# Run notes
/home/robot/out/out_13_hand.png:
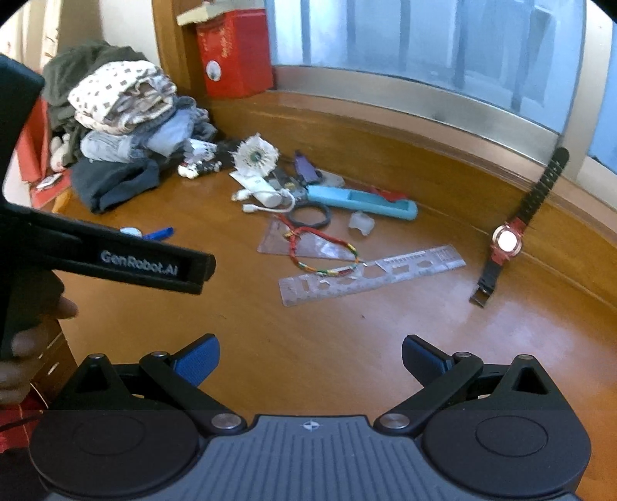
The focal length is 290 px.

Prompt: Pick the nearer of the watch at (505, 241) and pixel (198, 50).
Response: The watch at (505, 241)

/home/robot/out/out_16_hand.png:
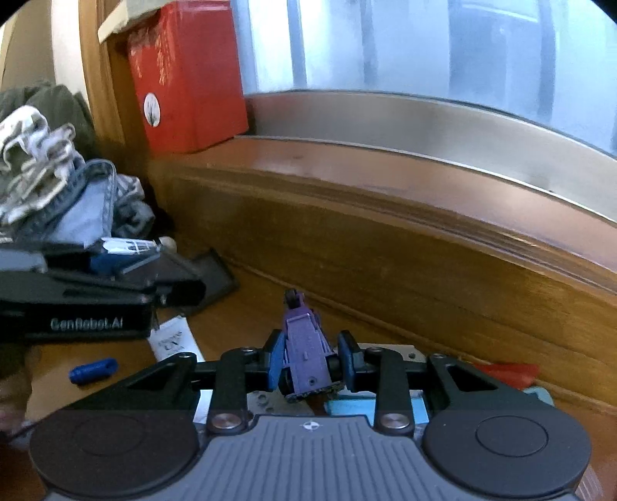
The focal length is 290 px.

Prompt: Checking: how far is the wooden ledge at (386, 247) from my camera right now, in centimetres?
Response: Approx. 16.7 centimeters

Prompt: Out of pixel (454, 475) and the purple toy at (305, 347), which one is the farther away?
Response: The purple toy at (305, 347)

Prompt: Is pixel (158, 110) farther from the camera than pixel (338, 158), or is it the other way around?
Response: Pixel (158, 110)

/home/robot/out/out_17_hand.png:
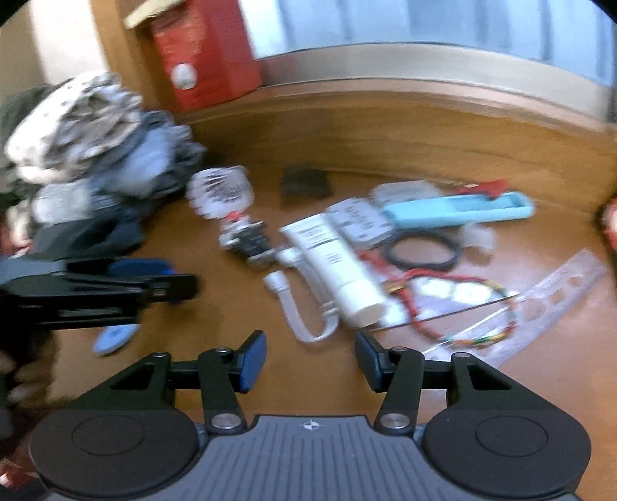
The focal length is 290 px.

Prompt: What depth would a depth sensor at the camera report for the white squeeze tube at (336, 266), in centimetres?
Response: Approx. 19.4 centimeters

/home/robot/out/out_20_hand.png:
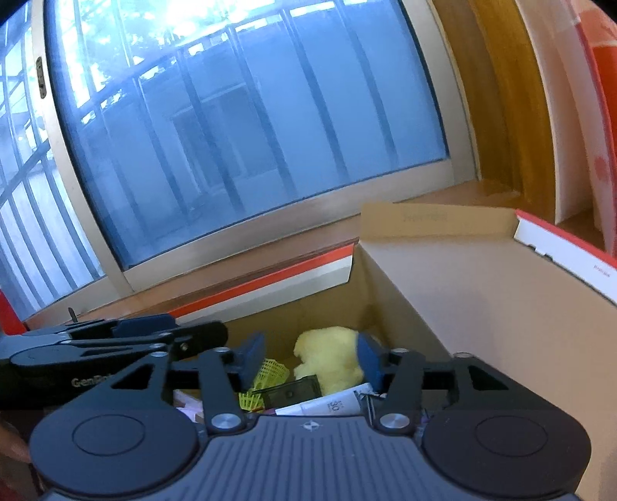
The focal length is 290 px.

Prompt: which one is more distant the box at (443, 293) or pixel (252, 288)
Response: Pixel (252, 288)

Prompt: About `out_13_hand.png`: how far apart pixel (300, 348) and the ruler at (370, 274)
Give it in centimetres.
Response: Approx. 10.7 centimeters

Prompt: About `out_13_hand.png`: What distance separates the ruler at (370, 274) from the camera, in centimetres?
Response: Approx. 29.3 centimeters

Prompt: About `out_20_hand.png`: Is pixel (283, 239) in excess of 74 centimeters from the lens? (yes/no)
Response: No

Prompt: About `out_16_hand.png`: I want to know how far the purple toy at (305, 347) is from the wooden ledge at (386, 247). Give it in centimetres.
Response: Approx. 7.6 centimeters

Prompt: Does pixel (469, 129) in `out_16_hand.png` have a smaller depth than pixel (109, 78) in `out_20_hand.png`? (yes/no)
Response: Yes

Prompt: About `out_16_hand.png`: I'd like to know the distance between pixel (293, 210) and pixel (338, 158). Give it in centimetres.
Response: Approx. 6.6 centimeters

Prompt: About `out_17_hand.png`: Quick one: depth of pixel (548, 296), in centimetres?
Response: Approx. 16.2 centimeters

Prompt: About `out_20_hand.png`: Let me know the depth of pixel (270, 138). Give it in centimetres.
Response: Approx. 42.7 centimeters

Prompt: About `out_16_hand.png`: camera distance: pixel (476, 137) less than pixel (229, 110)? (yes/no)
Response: Yes

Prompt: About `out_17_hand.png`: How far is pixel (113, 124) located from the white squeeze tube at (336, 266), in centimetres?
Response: Approx. 29.2 centimeters

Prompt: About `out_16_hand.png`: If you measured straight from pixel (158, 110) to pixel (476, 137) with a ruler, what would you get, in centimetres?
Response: Approx. 35.0 centimeters

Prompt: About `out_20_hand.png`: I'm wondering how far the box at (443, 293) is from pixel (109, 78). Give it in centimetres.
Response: Approx. 61.5 centimeters

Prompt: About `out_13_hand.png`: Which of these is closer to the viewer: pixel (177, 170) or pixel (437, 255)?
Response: Pixel (437, 255)

